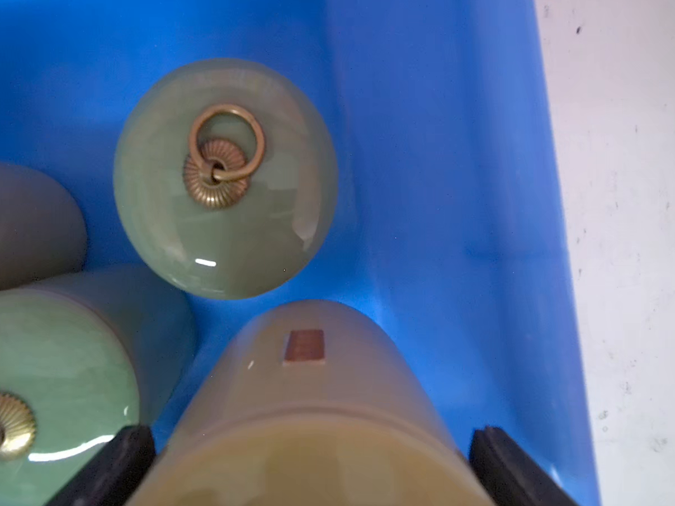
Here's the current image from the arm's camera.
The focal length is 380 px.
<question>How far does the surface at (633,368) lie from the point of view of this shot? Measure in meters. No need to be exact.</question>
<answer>0.24 meters.</answer>
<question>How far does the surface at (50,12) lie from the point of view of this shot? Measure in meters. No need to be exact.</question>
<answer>0.20 meters.</answer>
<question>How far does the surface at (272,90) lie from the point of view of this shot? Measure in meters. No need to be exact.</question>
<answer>0.13 meters.</answer>
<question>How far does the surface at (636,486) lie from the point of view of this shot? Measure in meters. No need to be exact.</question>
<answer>0.25 meters.</answer>
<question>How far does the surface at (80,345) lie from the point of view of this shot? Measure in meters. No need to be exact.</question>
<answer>0.13 meters.</answer>
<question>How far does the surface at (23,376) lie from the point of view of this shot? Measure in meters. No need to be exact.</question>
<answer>0.13 meters.</answer>
